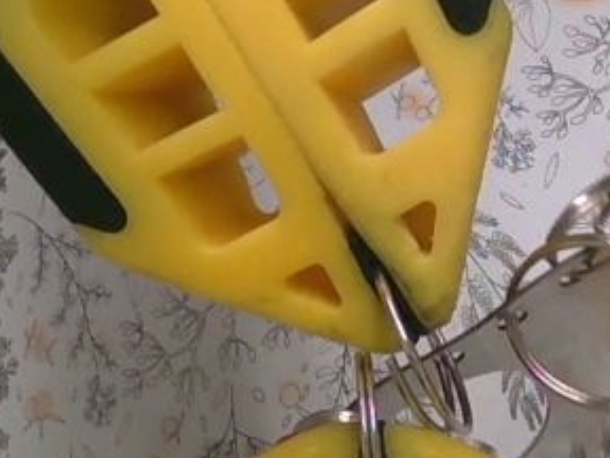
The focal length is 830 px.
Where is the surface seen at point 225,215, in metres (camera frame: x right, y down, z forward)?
(-0.009, -0.002, 0.096)

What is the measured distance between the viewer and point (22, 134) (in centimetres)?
8.4

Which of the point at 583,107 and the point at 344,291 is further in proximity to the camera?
the point at 583,107

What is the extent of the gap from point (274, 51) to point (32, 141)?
0.086ft

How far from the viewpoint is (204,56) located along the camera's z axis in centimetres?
8.0

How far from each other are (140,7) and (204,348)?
269 mm

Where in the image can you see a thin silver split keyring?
(367, 416)

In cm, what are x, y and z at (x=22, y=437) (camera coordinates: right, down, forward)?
(-12.3, 9.1, 37.6)

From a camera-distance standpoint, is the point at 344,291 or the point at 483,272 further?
the point at 483,272

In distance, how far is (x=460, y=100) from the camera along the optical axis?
81mm

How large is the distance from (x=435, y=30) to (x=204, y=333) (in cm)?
28.3

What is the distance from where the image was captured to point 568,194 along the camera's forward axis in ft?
0.968

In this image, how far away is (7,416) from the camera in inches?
15.14

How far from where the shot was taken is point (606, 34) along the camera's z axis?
30.7cm

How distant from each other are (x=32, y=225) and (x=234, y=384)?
0.488 ft

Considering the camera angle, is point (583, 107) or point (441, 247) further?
point (583, 107)

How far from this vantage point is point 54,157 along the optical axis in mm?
85

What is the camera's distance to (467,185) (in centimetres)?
8.6
